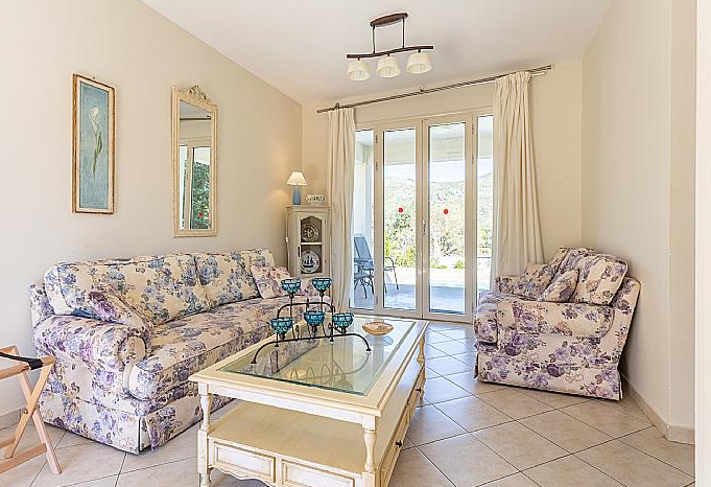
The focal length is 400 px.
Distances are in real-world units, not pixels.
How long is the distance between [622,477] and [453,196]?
325 cm

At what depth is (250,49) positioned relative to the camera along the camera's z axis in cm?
371

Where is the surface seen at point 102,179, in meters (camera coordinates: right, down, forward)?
(-1.71, -0.43, 2.69)

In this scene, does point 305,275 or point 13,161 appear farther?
point 305,275

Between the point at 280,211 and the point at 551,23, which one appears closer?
the point at 551,23

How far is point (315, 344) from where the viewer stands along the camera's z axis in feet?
6.86

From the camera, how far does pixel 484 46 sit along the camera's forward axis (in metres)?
3.66

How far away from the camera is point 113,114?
108 inches

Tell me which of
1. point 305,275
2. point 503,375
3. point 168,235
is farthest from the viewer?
point 305,275

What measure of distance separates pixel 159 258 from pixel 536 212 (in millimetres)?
3502

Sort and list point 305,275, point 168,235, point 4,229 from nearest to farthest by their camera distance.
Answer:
point 4,229 < point 168,235 < point 305,275

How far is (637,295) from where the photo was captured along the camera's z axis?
96.2 inches

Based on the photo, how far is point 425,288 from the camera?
4.75 meters

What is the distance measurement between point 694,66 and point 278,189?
3806mm

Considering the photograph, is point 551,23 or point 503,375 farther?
point 551,23

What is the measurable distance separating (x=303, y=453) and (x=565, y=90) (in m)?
4.18

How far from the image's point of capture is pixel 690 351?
204cm

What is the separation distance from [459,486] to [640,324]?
162cm

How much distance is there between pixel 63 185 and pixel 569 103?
441 centimetres

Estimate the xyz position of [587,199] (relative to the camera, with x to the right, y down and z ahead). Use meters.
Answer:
(2.22, -0.43, 3.81)

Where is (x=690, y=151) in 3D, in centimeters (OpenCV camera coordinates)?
(172, -47, 203)

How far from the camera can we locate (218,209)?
12.4 ft

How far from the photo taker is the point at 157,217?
3140 millimetres
